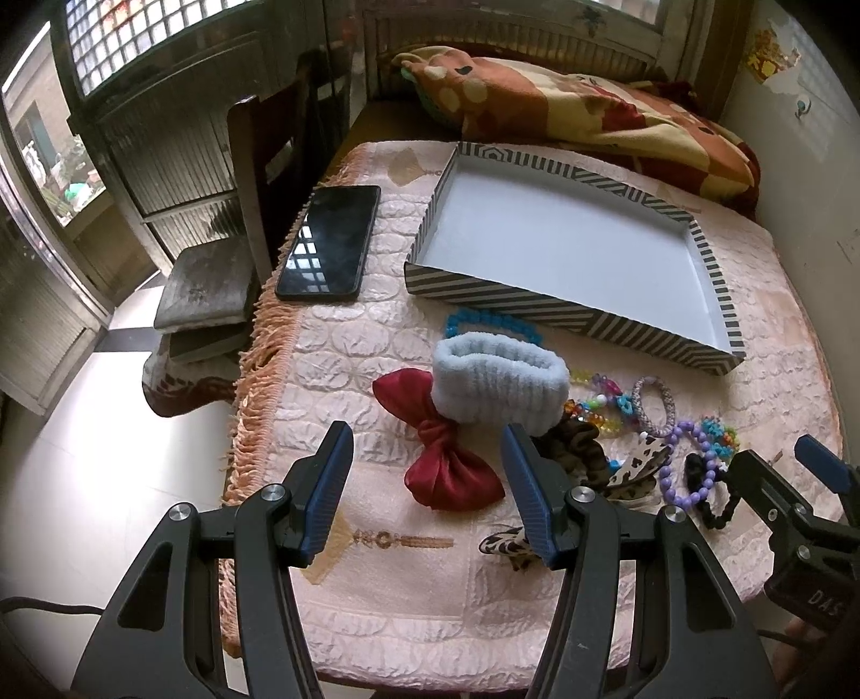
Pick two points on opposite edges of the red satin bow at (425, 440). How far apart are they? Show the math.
True size ~ 9.8 cm
Opposite edges: (382, 375), (471, 511)
Size in the image = sqrt((471 - 382)**2 + (511 - 375)**2) = 163 px
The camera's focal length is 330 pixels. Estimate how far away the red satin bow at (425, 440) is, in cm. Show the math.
Distance = focal length * true size / size in the image = 330 * 9.8 / 163 = 19.8 cm
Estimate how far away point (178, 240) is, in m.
0.842
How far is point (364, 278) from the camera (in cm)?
27.5
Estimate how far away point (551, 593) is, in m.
0.157
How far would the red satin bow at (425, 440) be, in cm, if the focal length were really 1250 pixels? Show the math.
Distance = focal length * true size / size in the image = 1250 * 9.8 / 163 = 75.2 cm
